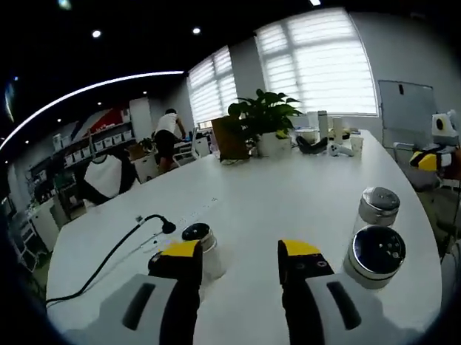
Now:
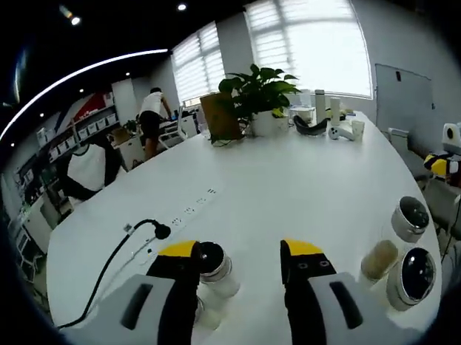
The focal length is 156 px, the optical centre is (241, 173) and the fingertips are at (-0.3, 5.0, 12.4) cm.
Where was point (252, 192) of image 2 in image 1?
[252, 201]
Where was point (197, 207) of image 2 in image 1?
[202, 211]
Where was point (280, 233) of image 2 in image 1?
[277, 235]
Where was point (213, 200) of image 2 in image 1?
[216, 207]
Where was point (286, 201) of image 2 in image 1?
[281, 208]
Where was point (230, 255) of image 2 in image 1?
[225, 247]
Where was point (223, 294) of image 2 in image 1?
[210, 274]
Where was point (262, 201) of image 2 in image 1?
[259, 208]
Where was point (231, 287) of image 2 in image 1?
[219, 266]
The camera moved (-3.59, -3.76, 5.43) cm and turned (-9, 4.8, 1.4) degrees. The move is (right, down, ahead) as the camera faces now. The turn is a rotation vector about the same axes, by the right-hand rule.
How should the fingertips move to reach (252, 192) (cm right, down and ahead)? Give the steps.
Same point in image 1: (252, 201)
Lens distortion: small
With the camera's turn undone = (252, 201) rotated by (9, -4.8, -1.4) degrees = (239, 176)
Parallax in y = 176 - 192 = -16 px
Pixels from centre = 176 - 173 = 3 px
Depth = (focal length * move down - pixels from centre * move ahead) / parallax = (156 * (-3.76) - 3 * 5.43) / (-16) = (-586.56 - 16.29) / (-16) = -602.85 / (-16) = 37.7 cm
Right of the camera = (x - centre x) * depth / focal length = (252 - 241) * 37.7 / 156 = 2.7 cm
Down from the camera = (y - centre y) * depth / focal length = (192 - 173) * 37.7 / 156 = 4.6 cm
Offset = (right, down, depth) - fingertips = (2.7, 4.6, 37.7) - (-0.3, 5.0, 12.4) = (3.0, -0.4, 25.3) cm
Between the fingers? no
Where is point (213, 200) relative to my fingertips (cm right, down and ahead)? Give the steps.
Same point in image 1: (216, 207)
Lens distortion: small
With the camera's turn undone = (216, 207) rotated by (9, -4.8, -1.4) degrees = (204, 183)
Parallax in y = 183 - 200 = -17 px
Pixels from centre = 183 - 173 = 10 px
Depth = (focal length * move down - pixels from centre * move ahead) / parallax = (156 * (-3.76) - 10 * 5.43) / (-17) = (-586.56 - 54.3) / (-17) = -640.86 / (-17) = 37.7 cm
Right of the camera: about -7.0 cm
Down from the camera: about 6.7 cm
Offset = (right, down, depth) - fingertips = (-7.0, 6.7, 37.7) - (-0.3, 5.0, 12.4) = (-6.7, 1.7, 25.3) cm
Between the fingers? no
